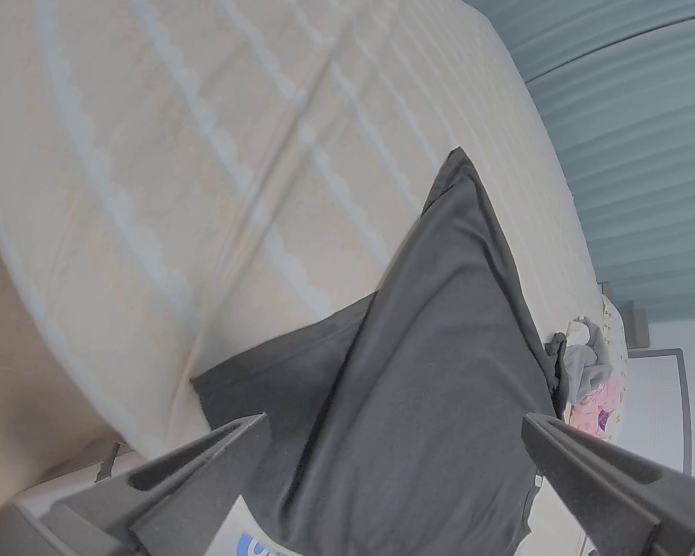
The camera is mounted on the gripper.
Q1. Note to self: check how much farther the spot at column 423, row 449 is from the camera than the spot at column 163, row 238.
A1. 75 mm

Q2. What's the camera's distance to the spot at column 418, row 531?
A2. 197 mm

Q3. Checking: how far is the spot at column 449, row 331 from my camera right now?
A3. 267 mm

